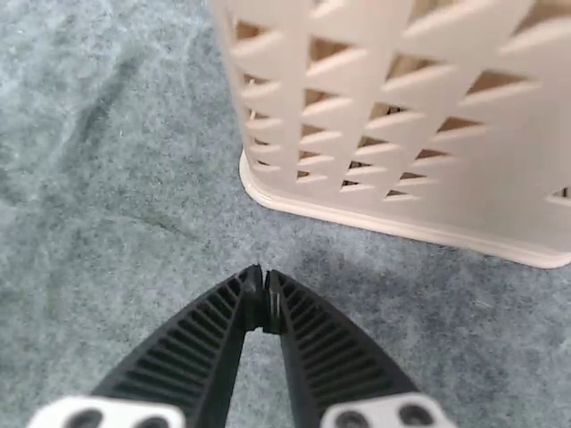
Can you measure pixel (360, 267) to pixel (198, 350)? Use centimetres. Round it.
~8 cm
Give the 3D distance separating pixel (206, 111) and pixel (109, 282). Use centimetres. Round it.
~8 cm
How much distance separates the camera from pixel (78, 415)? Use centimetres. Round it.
~7 cm
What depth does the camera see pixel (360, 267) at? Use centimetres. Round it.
~16 cm
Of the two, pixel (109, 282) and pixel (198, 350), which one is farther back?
pixel (109, 282)
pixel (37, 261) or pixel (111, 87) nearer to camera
pixel (37, 261)
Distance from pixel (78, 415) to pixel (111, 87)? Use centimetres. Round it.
~15 cm
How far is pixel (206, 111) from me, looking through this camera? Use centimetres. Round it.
~18 cm
